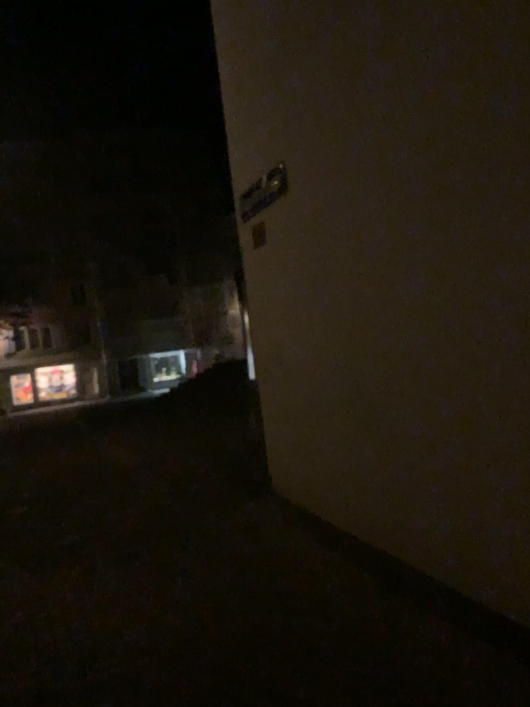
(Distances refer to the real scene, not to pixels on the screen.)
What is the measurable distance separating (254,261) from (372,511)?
212 cm

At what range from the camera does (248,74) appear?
15.0 feet

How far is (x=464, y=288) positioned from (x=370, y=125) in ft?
3.38

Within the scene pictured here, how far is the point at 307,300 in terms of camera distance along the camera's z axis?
4.12m

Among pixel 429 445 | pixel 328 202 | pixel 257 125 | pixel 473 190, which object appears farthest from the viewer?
pixel 257 125

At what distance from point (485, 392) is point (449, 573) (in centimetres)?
95

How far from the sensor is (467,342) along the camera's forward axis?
2.73 m

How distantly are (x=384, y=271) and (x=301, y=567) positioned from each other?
189 cm

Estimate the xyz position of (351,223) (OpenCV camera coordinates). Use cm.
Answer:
(47, -71, 347)

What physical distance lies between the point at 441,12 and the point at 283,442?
308 centimetres

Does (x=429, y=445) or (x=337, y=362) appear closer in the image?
(x=429, y=445)

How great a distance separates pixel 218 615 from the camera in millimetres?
3446

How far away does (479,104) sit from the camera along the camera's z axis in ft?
8.08

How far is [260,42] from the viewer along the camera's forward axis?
4.27 meters

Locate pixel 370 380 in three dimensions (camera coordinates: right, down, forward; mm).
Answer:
(575, 148, 3515)

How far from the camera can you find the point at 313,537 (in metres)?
4.38

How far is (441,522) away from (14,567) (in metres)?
3.22

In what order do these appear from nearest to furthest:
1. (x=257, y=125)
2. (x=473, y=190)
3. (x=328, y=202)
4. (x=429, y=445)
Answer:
(x=473, y=190) → (x=429, y=445) → (x=328, y=202) → (x=257, y=125)

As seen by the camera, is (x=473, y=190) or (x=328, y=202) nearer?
(x=473, y=190)

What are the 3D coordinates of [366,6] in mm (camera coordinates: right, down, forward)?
(494, -1679, 3077)

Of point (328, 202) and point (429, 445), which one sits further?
point (328, 202)

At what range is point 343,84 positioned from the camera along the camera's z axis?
11.0 ft

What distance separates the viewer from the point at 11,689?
3.01 metres
